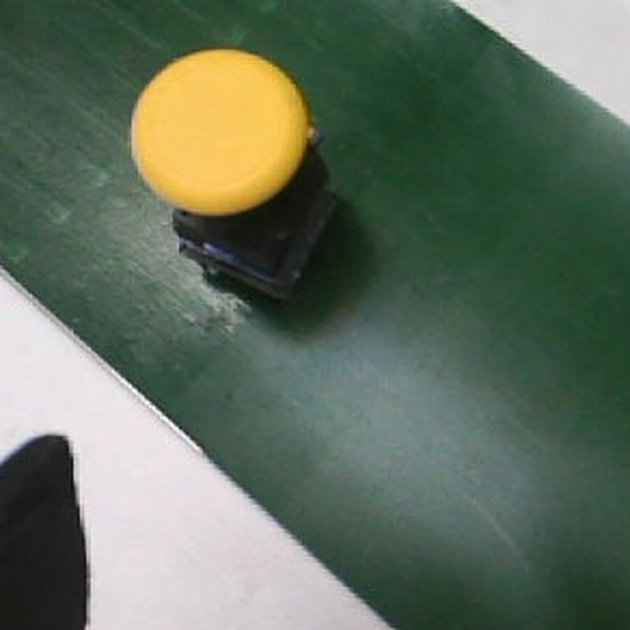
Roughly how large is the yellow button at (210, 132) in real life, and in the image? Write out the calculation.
True span ≈ 3.8 cm
Edge pixels: (132, 132), (309, 132)
Apparent span = 309 - 132 = 177 px
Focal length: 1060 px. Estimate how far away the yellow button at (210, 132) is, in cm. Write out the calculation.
Depth = focal length × true span / apparent span = 1060 × 3.8 / 177 = 22.8 cm
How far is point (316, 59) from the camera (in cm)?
31.3
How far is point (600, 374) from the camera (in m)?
0.281
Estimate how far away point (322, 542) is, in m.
0.269
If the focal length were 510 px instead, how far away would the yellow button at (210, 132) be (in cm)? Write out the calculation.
Depth = focal length × true span / apparent span = 510 × 3.8 / 177 = 10.9 cm
